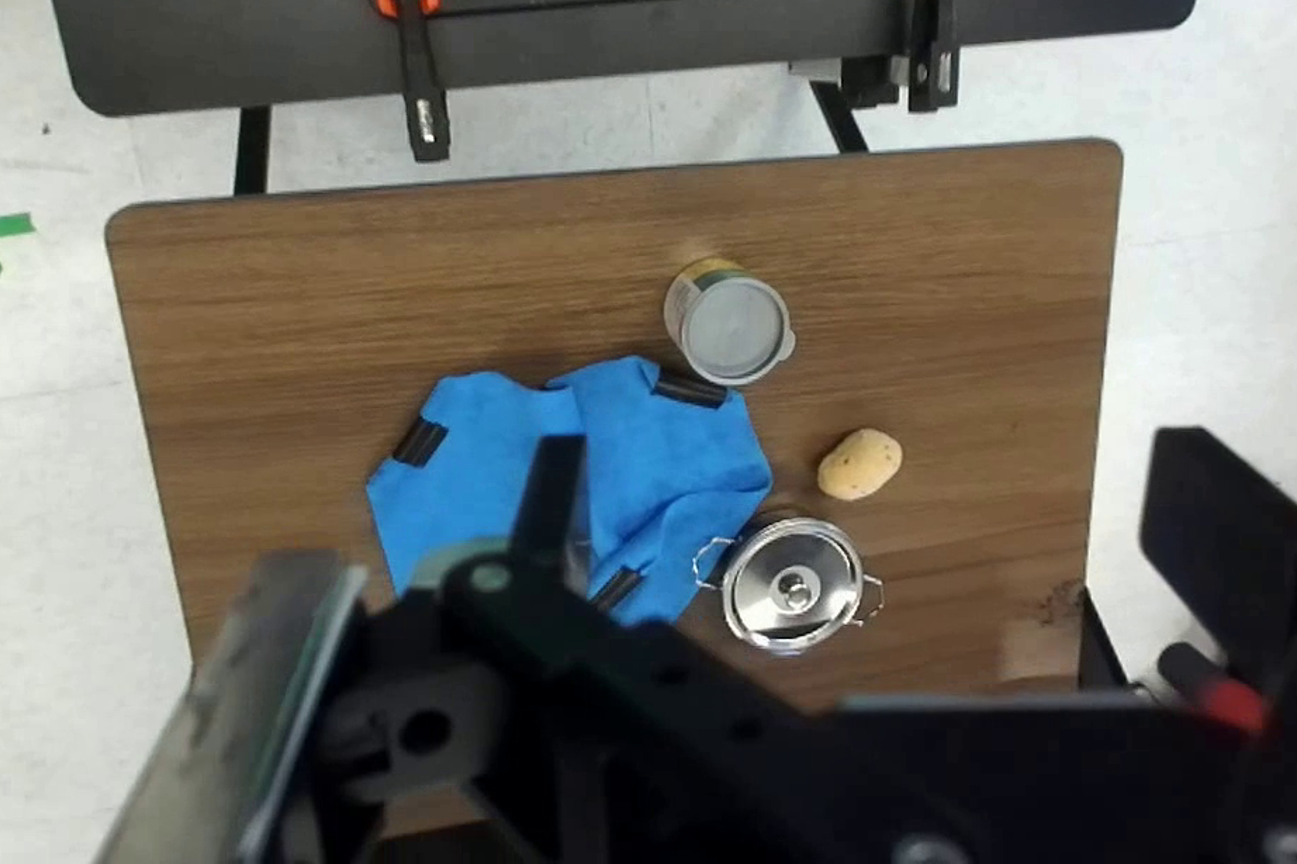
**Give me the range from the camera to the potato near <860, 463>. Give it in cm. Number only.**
71.5

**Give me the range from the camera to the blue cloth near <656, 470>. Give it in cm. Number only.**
69.9

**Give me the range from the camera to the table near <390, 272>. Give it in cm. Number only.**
62.6

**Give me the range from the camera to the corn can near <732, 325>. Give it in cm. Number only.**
62.8

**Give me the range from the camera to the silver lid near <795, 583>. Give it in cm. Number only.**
71.7

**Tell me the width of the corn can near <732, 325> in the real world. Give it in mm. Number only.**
69

